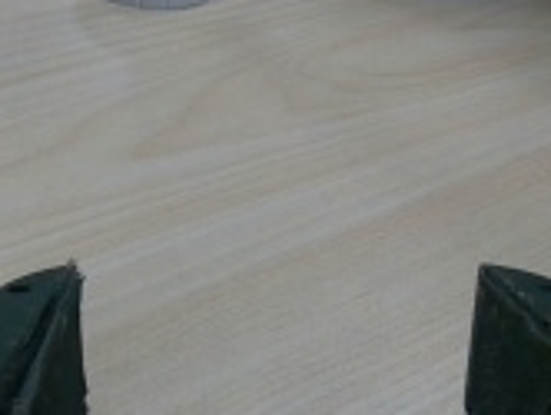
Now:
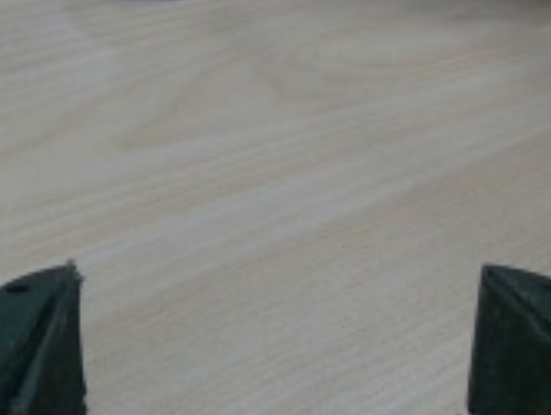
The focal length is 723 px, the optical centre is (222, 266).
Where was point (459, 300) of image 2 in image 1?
[469, 310]
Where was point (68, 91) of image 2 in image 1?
[79, 100]
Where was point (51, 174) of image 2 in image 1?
[63, 183]
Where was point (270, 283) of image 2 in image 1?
[280, 293]
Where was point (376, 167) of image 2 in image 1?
[386, 176]
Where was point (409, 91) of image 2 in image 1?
[418, 100]
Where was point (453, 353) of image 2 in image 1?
[462, 363]
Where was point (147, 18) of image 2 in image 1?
[157, 27]
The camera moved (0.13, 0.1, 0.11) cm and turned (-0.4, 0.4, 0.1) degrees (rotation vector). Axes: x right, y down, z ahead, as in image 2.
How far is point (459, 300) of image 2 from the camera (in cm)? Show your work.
Same point in image 1: (469, 310)
Lens distortion: small
Without the rotation = (469, 310) rotated by (0.4, -0.4, -0.1) degrees = (463, 304)
Shift in x = 463 - 459 = 4 px, too small to triangulate
Depth ≈ 17.5 cm
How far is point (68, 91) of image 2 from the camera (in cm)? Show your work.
Same point in image 1: (79, 100)
Lens distortion: small
Without the rotation = (79, 100) rotated by (0.4, -0.4, -0.1) degrees = (73, 95)
Shift in x = 73 - 68 = 5 px, too small to triangulate
Depth ≈ 21.9 cm
